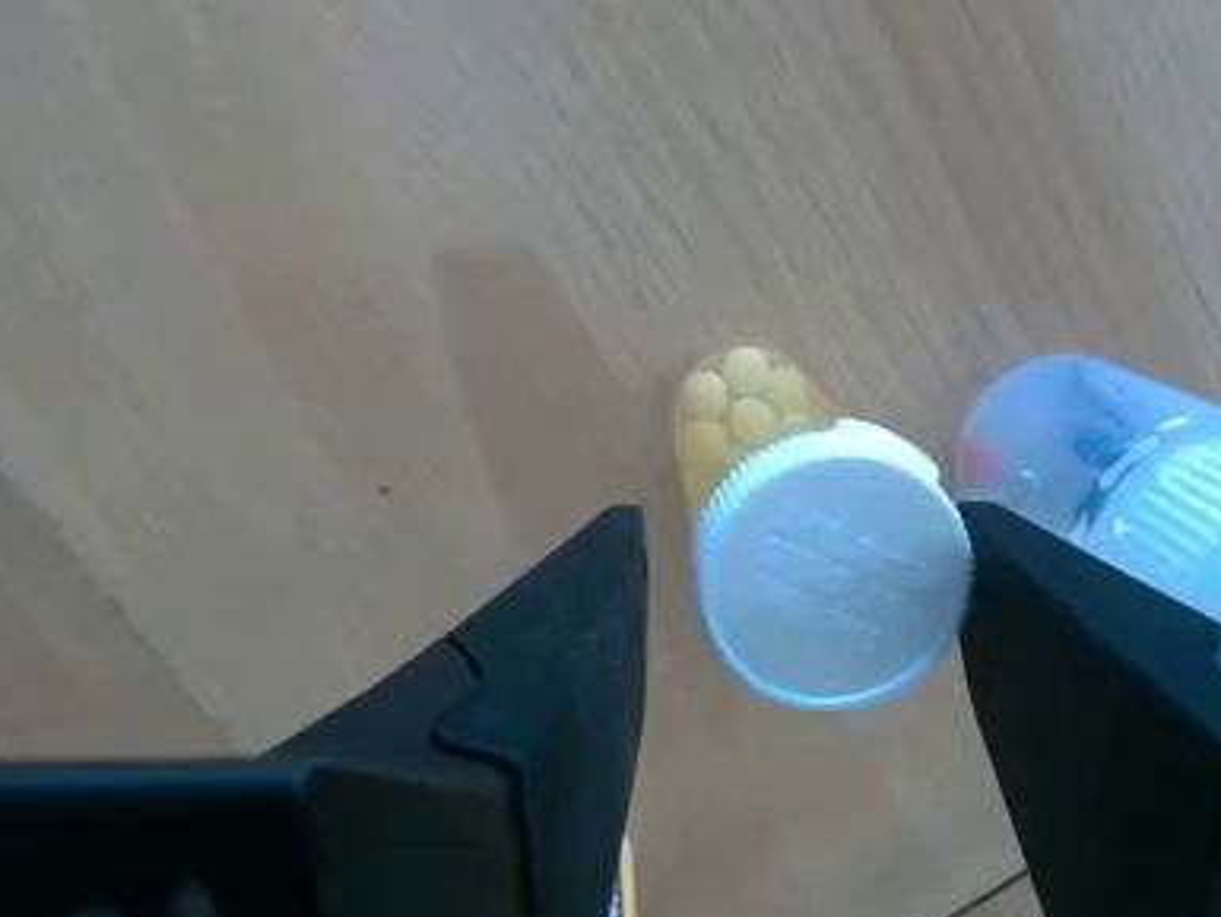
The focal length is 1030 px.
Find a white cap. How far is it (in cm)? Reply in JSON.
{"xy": [835, 547], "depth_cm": 9.4}
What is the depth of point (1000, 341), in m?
0.16
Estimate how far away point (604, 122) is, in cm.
14.4
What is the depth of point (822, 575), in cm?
9.5
